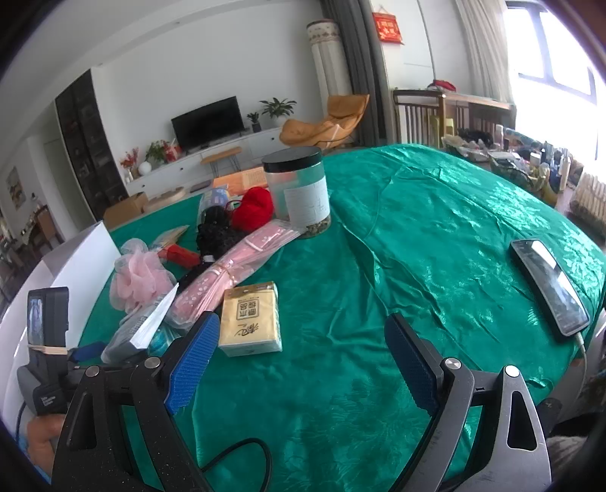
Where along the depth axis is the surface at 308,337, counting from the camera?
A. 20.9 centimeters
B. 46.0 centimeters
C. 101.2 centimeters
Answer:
A. 20.9 centimeters
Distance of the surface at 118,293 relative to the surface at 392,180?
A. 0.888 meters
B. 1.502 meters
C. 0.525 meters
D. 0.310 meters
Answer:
C. 0.525 meters
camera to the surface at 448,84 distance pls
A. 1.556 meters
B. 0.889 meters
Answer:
A. 1.556 meters
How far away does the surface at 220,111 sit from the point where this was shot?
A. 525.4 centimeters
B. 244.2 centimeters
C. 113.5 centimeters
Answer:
B. 244.2 centimeters
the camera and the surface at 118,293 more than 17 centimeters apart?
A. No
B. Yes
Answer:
B. Yes
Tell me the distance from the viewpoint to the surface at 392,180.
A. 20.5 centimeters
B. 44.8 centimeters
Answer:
B. 44.8 centimeters
